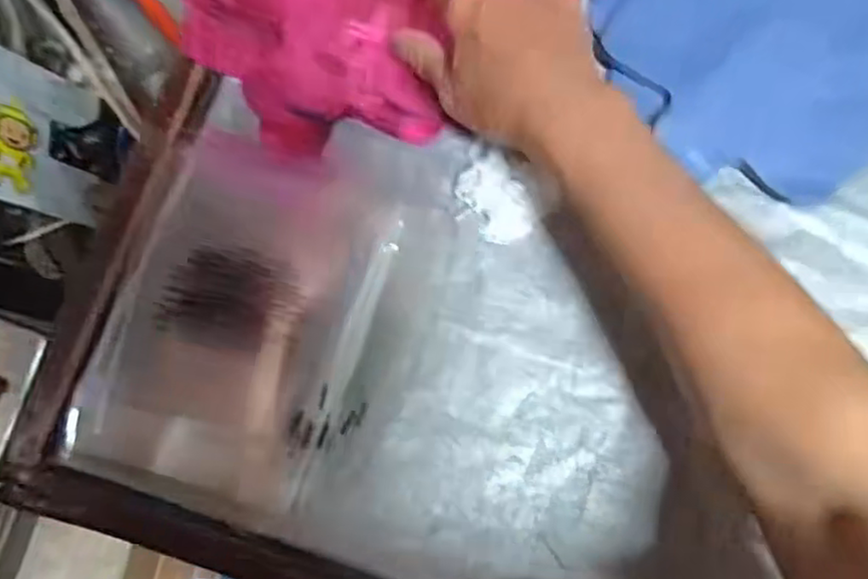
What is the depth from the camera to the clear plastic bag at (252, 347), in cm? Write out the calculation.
Edges: (324, 160), (212, 504)
Physical span across the view ≈ 20.8 cm
Span in pixels = √((324 − 212)² + (504 − 160)²) = 362 px
Focal length ≈ 670 px
Distance from the camera = focal length × physical span / span in pixels = 670 × 20.8 / 362 = 38.5 cm
